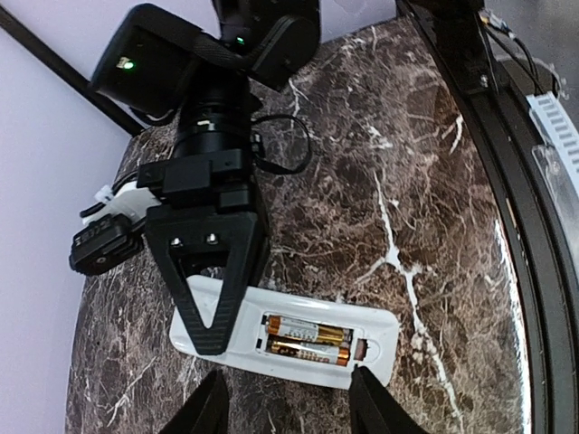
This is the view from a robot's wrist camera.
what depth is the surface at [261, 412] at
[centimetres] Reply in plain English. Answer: Looks like 27.0 cm.
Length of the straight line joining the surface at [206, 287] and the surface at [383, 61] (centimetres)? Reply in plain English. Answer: approx 40.7 cm
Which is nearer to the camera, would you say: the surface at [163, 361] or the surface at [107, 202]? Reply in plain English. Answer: Looks like the surface at [107, 202].
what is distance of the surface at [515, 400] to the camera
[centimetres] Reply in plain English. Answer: Maybe 16.9 cm.
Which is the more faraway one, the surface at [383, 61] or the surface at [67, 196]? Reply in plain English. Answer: I'd go with the surface at [67, 196].
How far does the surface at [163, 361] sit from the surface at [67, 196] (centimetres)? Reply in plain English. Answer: About 46.6 cm.
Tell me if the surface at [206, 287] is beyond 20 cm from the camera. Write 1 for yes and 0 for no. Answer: 0
